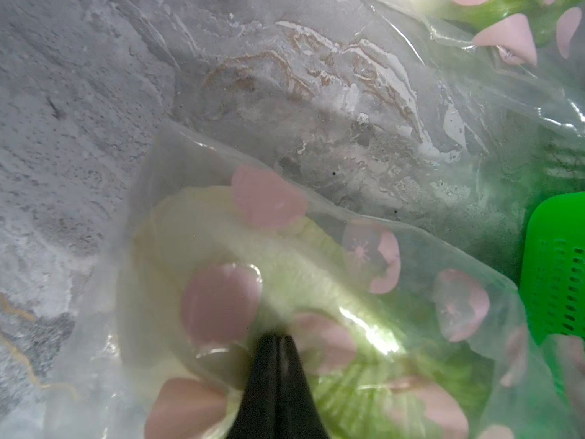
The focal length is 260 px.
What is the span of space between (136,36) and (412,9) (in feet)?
0.574

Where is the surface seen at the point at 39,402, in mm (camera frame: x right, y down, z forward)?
(-123, 83, 123)

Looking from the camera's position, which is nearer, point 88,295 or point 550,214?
point 88,295

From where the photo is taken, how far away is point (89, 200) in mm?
118

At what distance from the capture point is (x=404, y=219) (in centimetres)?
19.7

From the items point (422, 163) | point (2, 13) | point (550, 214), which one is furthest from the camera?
point (550, 214)

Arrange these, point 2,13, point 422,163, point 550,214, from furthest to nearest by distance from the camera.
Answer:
point 550,214 > point 422,163 > point 2,13

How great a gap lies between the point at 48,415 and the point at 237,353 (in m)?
0.115

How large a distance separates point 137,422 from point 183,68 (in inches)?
6.98

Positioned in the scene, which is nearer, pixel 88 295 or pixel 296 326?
pixel 296 326

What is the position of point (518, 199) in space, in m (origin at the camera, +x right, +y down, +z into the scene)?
(0.207, -0.018, 0.247)

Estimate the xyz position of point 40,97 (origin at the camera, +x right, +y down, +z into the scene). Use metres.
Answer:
(-0.112, -0.050, 0.105)

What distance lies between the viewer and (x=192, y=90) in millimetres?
128

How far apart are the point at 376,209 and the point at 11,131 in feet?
0.659

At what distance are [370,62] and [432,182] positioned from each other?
96 mm

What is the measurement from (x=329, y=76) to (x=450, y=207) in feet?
0.456

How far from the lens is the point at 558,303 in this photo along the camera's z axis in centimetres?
22.8

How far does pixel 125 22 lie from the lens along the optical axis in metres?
0.113

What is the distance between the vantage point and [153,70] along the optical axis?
12.0 centimetres

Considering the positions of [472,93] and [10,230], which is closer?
[10,230]

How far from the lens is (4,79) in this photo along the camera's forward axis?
0.326 feet

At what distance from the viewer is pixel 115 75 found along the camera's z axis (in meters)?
0.114

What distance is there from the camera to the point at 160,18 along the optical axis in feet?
0.387
